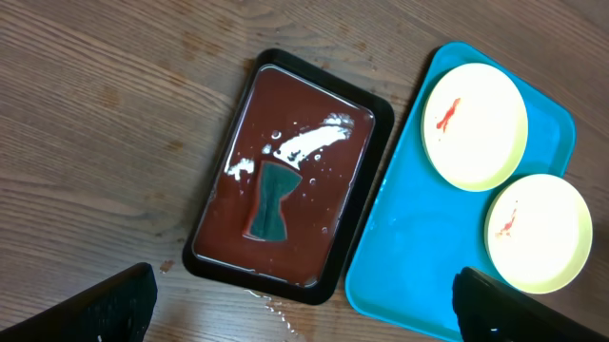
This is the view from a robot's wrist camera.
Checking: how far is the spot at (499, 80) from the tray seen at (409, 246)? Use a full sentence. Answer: Measured in 3D, the distance from the spot at (499, 80) to the tray seen at (409, 246) is 28.8 cm.
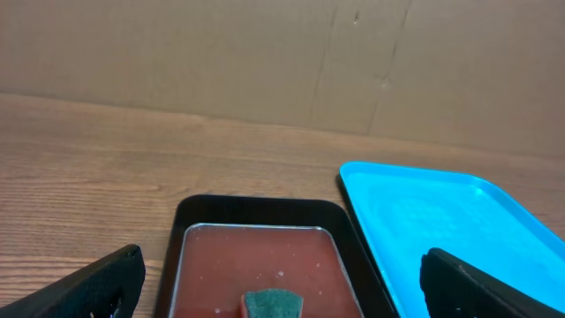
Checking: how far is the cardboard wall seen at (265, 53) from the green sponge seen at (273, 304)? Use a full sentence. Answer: Measured in 3D, the distance from the cardboard wall seen at (265, 53) to the green sponge seen at (273, 304) is 45.9 cm.
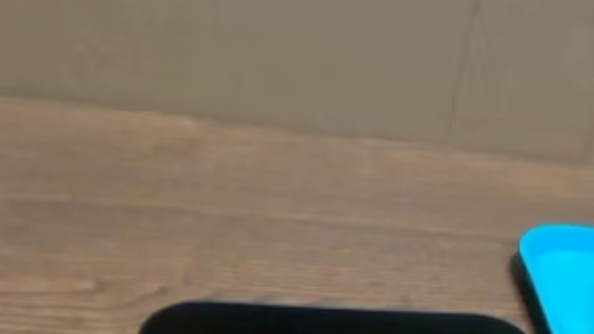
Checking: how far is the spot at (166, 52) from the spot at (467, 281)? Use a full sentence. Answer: Measured in 3D, the distance from the spot at (166, 52) to the spot at (467, 281) is 32.8 cm.
